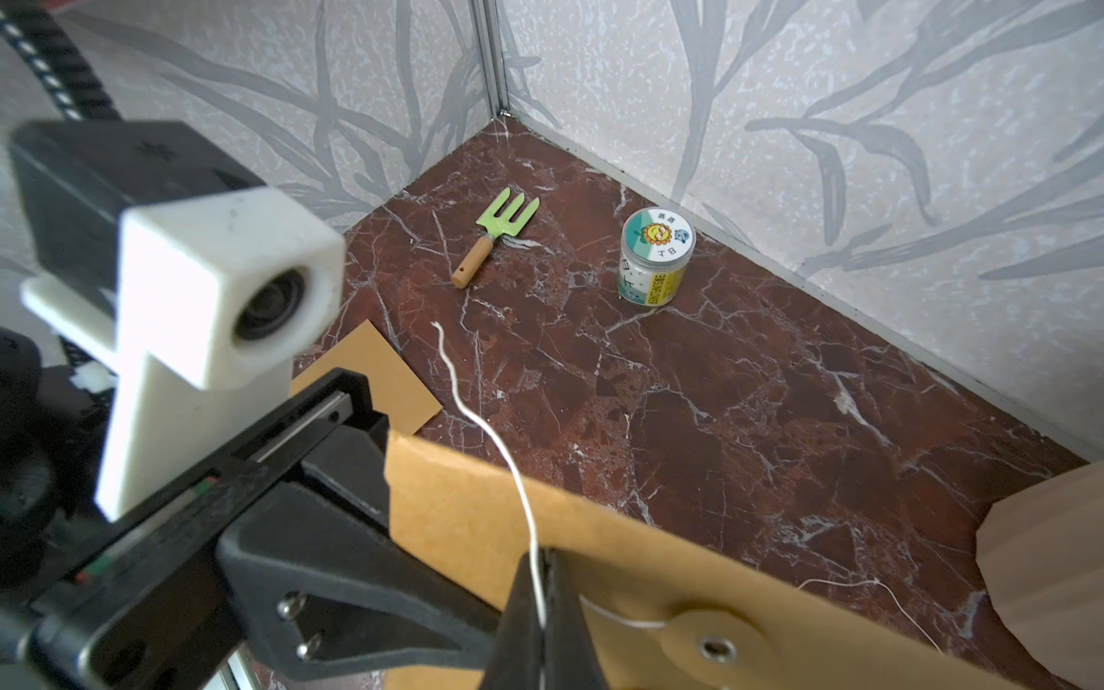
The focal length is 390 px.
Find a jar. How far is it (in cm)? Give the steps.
Pixel: (657, 233)
Edge pixels: (621, 248), (686, 266)
Size in the image = √((686 − 621)² + (266 − 248)²) = 67 px
Actual size ≈ 7.6 cm
Depth = focal length × actual size ÷ size in the image = 390 × 7.6 ÷ 67 = 44.2 cm
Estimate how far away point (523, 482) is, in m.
0.084
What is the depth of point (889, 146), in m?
0.386
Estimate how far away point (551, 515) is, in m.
0.085
